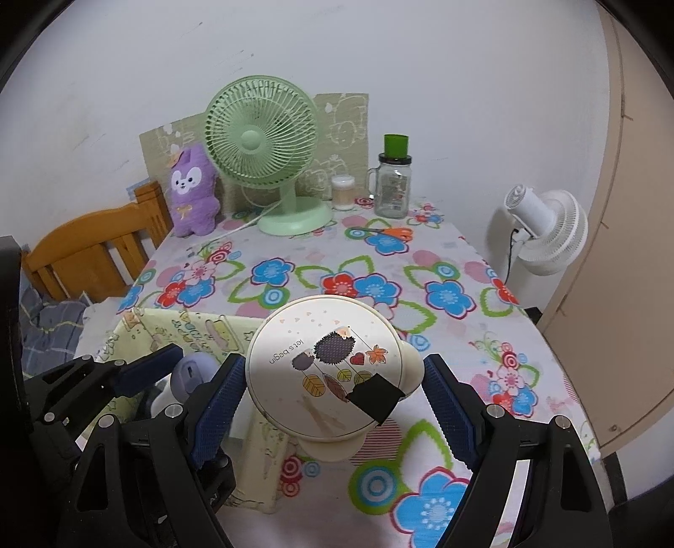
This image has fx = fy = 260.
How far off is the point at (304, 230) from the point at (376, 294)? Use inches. 9.0 in
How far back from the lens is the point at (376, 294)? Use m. 0.378 m
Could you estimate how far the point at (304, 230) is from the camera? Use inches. 20.6 in
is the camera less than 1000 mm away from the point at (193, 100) yep
